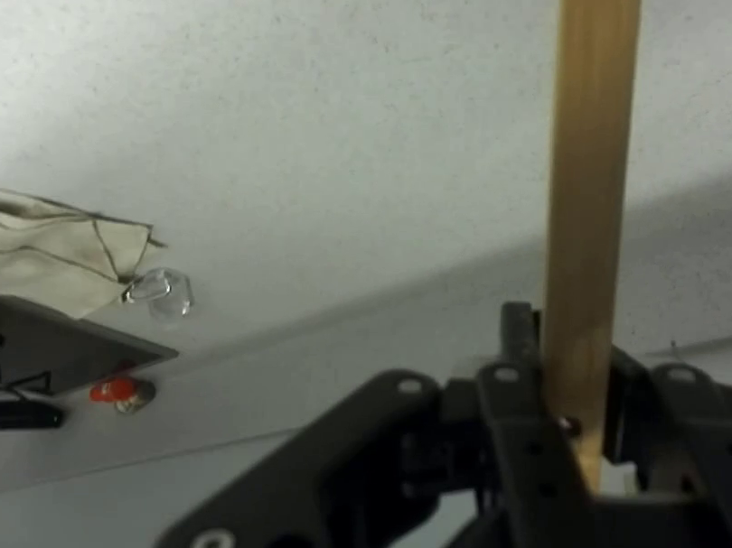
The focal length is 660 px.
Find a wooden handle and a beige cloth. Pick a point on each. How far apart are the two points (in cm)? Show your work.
Wooden handle: pixel (589, 211), depth ≈ 11.8 cm
Beige cloth: pixel (27, 247), depth ≈ 55.2 cm
Difference in the image plane ≈ 34.9 cm
Depth difference = 55.2 − 11.8 = 43.4 cm
Distance = √(difference in the image plane² + depth difference²) = √(34.9² + 43.4²) = 55.7 cm
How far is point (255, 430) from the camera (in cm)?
76.2
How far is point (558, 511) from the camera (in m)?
0.084
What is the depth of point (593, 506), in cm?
8.7
